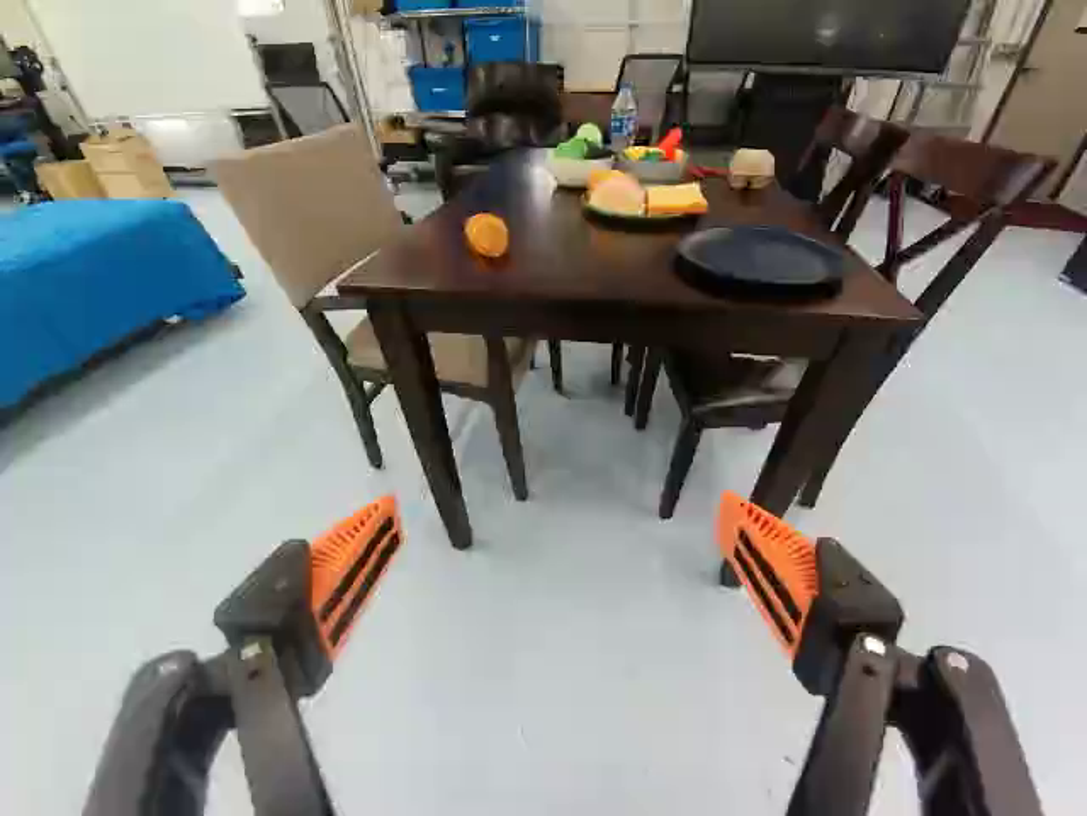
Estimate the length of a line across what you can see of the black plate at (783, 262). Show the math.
Actual size ~ 24.4 cm
Edges: (678, 257), (843, 265)
Apparent size = sqrt((843 - 678)**2 + (265 - 257)**2) = 165 px
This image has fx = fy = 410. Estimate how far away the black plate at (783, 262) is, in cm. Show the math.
Distance from the camera = focal length * actual size / apparent size = 410 * 24.4 / 165 = 60.6 cm
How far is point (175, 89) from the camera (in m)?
3.744
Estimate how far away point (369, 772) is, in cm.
71.9
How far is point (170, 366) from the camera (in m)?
1.727
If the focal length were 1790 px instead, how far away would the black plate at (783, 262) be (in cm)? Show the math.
Distance from the camera = focal length * actual size / apparent size = 1790 * 24.4 / 165 = 264.7 cm
